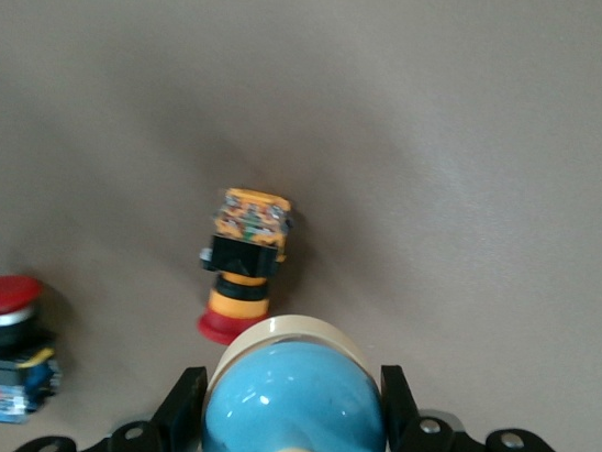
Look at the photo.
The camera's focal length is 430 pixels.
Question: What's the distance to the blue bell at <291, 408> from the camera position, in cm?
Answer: 11.9 cm

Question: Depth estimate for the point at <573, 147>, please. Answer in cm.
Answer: 20.5 cm

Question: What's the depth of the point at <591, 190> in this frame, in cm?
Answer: 20.7 cm

